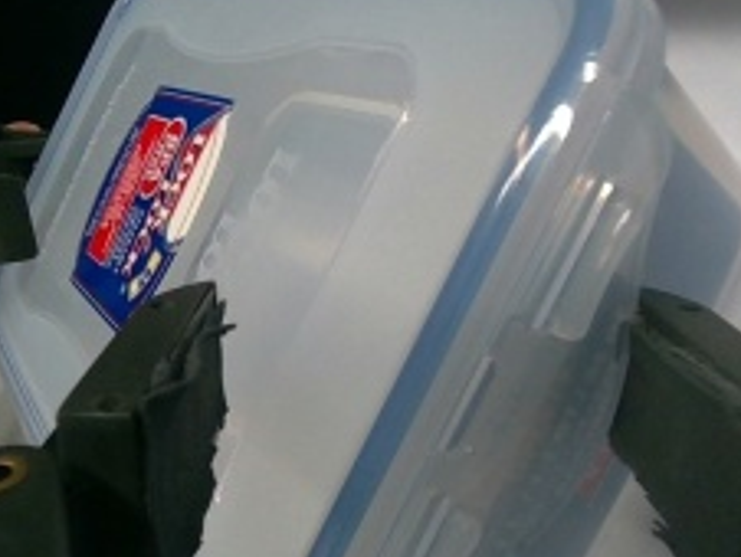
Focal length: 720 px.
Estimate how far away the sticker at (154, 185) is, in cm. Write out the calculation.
Real size ≈ 5.3 cm
Edges: (94, 307), (201, 93)
Size in the image = √((201 - 94)² + (307 - 93)²) = 239 px
Depth = focal length · real size / size in the image = 720 · 5.3 / 239 = 16.0 cm
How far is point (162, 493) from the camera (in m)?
0.070
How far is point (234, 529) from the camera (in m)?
0.097
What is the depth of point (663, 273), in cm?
12.4
